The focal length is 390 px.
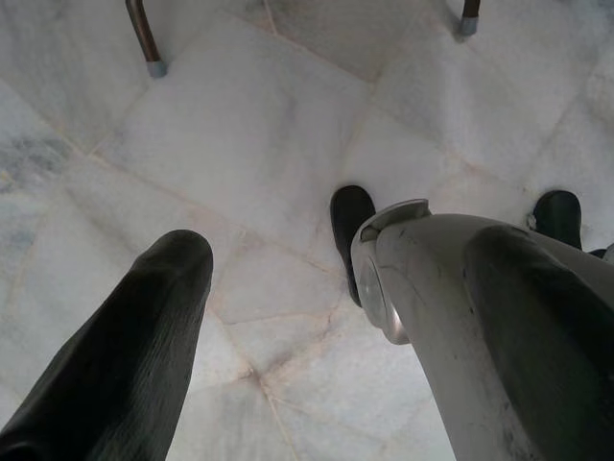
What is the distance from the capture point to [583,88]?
1.875ft

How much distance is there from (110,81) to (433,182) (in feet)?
1.663

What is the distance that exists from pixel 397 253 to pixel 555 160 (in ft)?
1.677

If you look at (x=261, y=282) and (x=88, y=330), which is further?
(x=261, y=282)

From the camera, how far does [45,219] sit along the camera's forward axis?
603 millimetres

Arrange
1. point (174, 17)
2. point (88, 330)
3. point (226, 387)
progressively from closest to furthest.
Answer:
point (88, 330), point (174, 17), point (226, 387)

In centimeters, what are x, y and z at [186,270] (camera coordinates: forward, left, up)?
(8.2, 2.6, -0.9)

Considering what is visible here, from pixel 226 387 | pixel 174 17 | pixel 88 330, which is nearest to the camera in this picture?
pixel 88 330

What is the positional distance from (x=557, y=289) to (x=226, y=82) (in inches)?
22.67

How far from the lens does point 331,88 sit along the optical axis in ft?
1.877

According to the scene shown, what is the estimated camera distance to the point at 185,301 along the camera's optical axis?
80 millimetres

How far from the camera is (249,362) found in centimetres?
62.3

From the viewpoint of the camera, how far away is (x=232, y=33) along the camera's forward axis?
563 millimetres

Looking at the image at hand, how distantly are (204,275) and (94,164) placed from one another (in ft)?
1.937

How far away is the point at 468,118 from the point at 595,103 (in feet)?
0.622

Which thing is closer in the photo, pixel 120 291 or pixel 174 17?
pixel 120 291

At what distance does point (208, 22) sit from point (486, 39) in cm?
40.8

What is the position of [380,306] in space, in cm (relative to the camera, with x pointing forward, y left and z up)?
(30.2, -5.5, -6.0)

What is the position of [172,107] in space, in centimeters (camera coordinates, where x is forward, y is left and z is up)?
(57.6, 20.5, 18.3)

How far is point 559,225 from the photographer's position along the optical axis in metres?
0.577

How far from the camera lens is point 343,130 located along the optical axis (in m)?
0.579

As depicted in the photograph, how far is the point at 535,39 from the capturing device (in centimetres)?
56.5

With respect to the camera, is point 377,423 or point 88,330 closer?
point 88,330
